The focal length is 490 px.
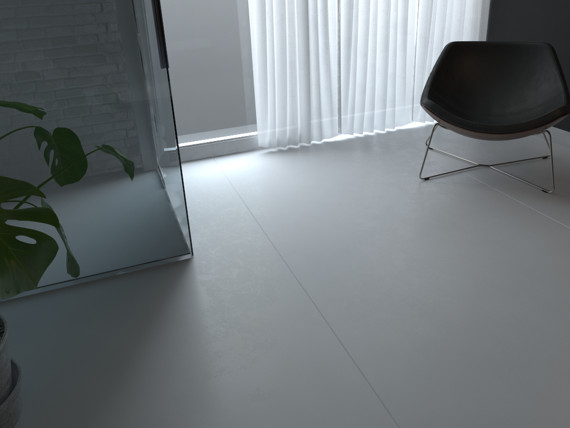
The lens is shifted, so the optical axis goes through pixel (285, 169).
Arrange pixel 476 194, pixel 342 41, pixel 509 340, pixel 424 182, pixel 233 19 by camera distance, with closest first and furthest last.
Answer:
1. pixel 509 340
2. pixel 476 194
3. pixel 424 182
4. pixel 233 19
5. pixel 342 41

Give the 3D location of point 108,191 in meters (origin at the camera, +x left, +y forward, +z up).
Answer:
(0.70, 1.95, -0.09)

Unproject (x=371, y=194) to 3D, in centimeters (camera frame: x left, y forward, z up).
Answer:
(-47, 269, -13)

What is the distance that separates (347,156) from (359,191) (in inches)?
21.5

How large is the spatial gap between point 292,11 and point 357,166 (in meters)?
1.06

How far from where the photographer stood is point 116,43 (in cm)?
178

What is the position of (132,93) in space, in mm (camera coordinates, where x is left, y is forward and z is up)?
(577, 1855, 287)

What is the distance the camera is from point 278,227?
2.40 m

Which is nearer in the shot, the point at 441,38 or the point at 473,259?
the point at 473,259

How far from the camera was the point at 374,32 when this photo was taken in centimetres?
336

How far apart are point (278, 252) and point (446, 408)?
0.99 meters

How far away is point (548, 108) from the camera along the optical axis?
8.84ft

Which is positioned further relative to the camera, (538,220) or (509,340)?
(538,220)

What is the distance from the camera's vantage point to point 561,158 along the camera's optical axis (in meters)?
3.03

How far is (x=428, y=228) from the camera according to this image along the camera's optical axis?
2.32 m

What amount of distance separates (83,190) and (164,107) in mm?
452

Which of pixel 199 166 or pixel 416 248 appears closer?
pixel 416 248

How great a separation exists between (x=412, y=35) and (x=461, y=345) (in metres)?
2.43

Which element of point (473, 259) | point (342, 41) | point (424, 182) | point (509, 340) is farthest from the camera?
point (342, 41)

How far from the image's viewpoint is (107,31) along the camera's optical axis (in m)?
1.75

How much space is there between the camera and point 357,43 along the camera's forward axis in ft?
11.0

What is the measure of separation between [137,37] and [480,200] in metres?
1.85

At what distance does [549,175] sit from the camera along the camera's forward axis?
2.81 m
